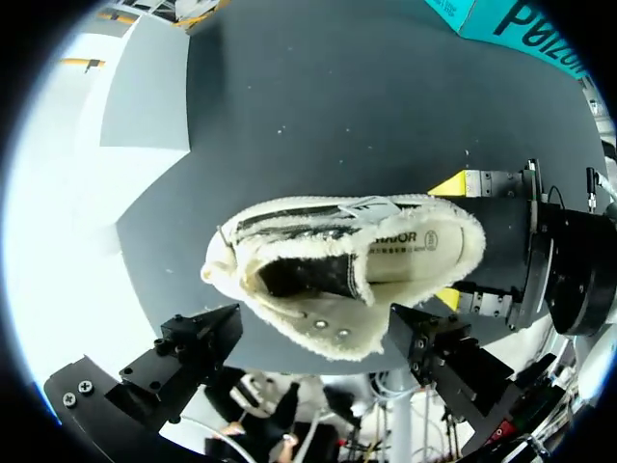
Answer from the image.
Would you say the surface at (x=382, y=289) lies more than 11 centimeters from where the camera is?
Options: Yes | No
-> Yes
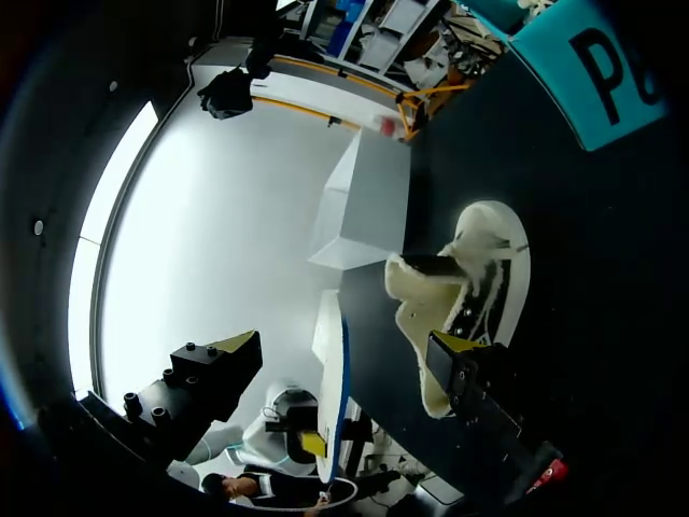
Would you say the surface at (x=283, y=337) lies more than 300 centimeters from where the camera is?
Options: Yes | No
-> No
